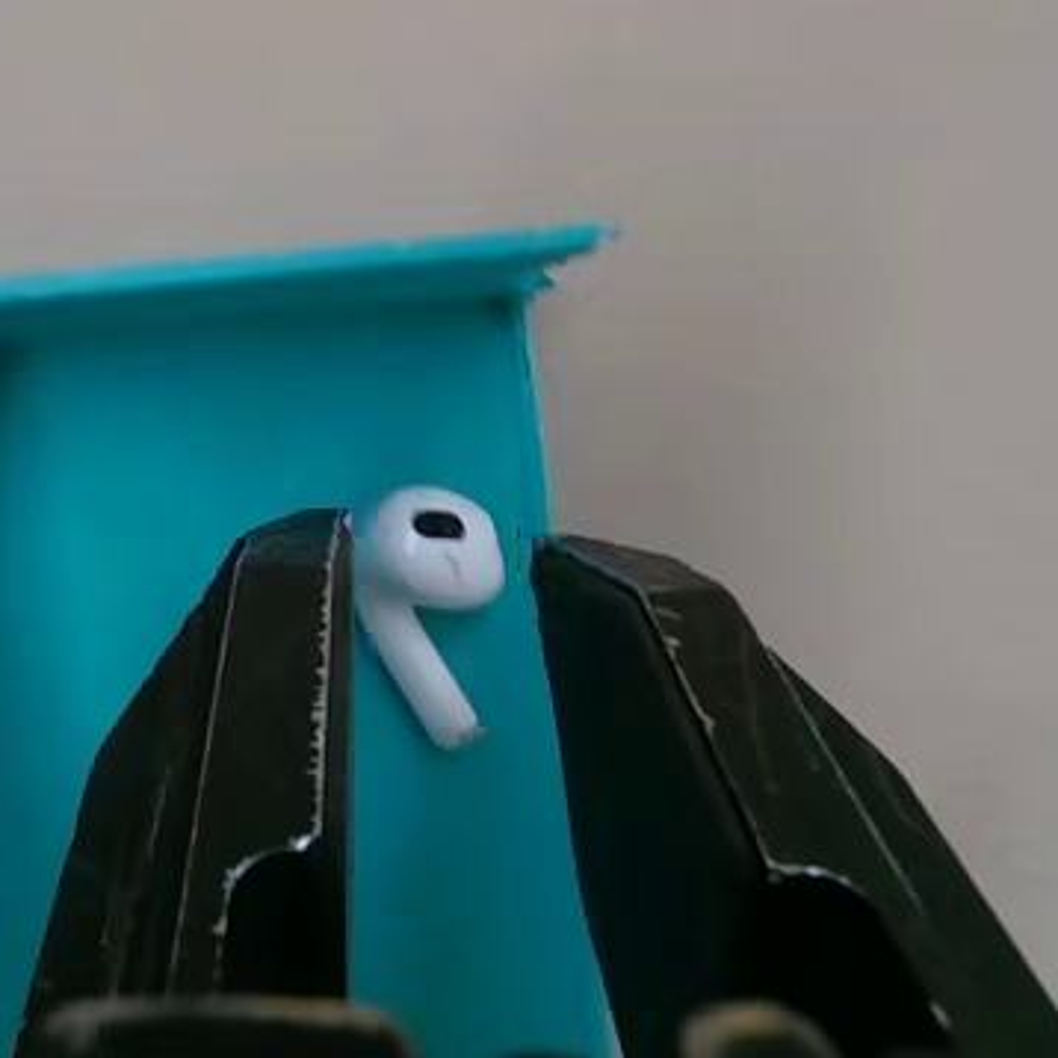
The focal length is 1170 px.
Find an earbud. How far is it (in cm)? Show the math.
Pixel: (424, 557)
Opposite edges: (423, 730), (432, 485)
Size in the image = sqrt((432 - 423)^2 + (730 - 485)^2) = 245 px
Physical size ≈ 3.2 cm
Depth = focal length * physical size / size in the image = 1170 * 3.2 / 245 = 15.3 cm
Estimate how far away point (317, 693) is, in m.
0.070
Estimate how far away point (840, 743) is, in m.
0.069
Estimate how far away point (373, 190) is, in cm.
15.6
